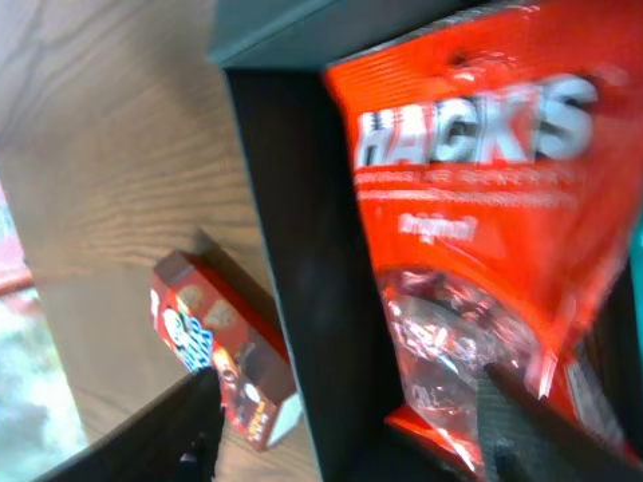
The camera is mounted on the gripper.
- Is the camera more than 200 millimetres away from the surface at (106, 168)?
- Yes.
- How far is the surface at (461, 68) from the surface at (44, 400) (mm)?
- 1119 millimetres.
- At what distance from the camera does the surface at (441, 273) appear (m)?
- 0.137 metres.
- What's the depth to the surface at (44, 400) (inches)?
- 37.8 inches.
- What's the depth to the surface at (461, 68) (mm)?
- 130 millimetres.
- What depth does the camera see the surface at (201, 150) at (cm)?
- 31.8 centimetres.
